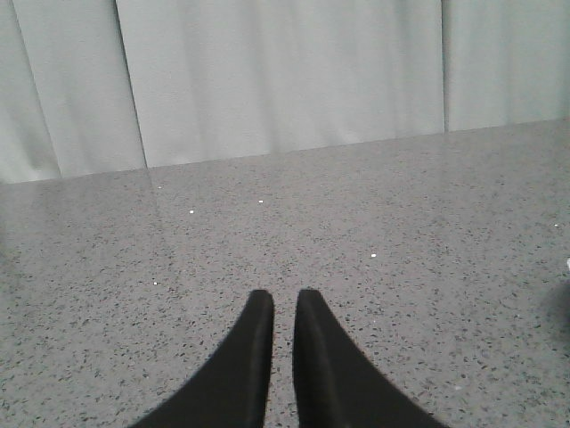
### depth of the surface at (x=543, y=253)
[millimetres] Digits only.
312

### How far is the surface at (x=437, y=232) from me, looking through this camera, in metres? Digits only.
0.359

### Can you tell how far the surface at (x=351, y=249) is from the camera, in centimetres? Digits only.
34.7

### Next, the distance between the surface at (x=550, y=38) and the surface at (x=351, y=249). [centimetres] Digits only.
51.2

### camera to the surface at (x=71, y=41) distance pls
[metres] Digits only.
0.568

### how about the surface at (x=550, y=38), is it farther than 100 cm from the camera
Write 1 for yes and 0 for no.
0

